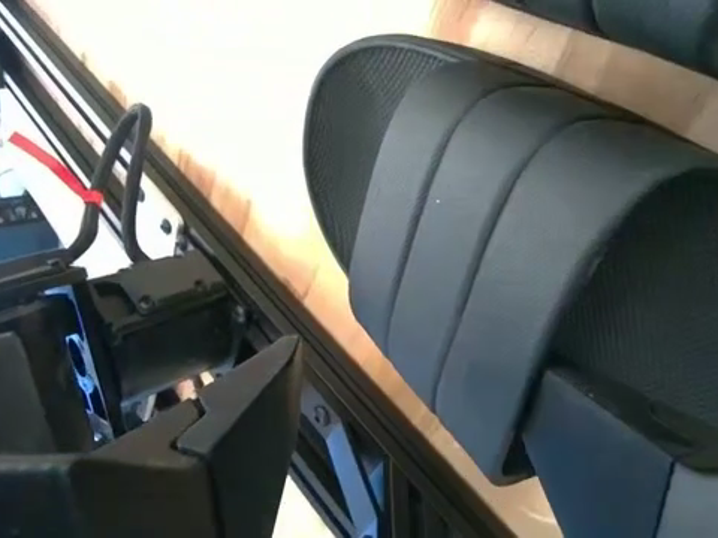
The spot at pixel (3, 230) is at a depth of 283.3 centimeters.
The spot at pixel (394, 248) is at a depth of 11.6 centimeters.
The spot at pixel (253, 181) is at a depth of 24.2 centimeters.
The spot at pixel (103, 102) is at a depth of 31.2 centimeters.
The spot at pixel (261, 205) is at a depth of 24.2 centimeters.
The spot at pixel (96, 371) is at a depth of 20.4 centimeters.
